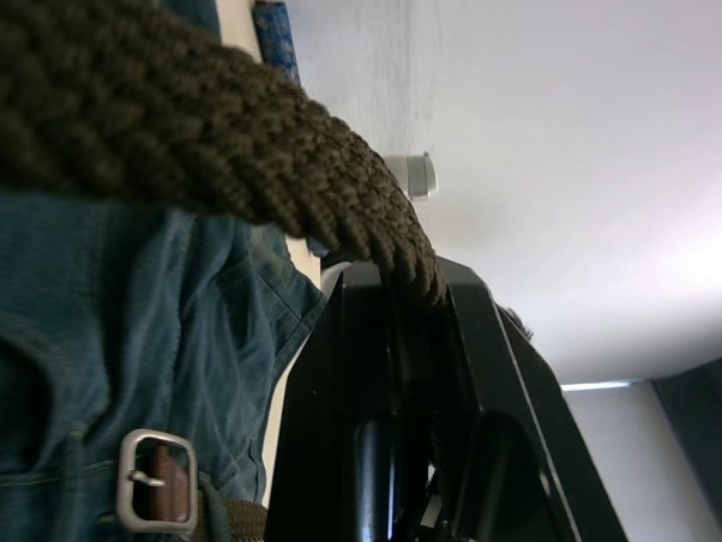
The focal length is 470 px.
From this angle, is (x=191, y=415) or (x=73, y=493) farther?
(x=191, y=415)

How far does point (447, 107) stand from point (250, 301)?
1.902 feet

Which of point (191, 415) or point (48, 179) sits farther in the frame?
point (191, 415)

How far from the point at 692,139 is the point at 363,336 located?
1048mm

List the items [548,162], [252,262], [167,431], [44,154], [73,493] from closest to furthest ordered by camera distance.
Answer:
[44,154] < [73,493] < [167,431] < [252,262] < [548,162]

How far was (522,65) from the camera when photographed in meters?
0.709

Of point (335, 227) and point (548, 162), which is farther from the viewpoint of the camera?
point (548, 162)

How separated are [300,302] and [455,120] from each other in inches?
20.28

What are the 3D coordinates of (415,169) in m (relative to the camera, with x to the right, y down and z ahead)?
(0.079, -0.147, 0.681)

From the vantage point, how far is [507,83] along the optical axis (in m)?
0.738

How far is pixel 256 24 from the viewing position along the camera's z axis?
23.13 inches

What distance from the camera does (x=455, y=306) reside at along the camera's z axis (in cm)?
6.9

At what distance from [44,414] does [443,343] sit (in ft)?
0.437

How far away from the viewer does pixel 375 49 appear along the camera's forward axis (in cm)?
67.5

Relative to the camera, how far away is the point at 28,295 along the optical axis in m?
0.143

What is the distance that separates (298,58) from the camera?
0.672 meters

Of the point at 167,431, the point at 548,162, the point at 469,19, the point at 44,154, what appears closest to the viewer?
the point at 44,154

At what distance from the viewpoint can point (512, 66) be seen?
2.330 ft

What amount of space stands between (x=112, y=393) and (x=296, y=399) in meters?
0.146

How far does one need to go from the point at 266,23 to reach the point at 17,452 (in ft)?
1.905

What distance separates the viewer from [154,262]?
0.212m

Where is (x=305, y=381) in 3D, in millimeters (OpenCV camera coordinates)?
(-8, 15, 64)

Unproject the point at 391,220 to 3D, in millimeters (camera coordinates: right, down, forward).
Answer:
(4, -7, 66)
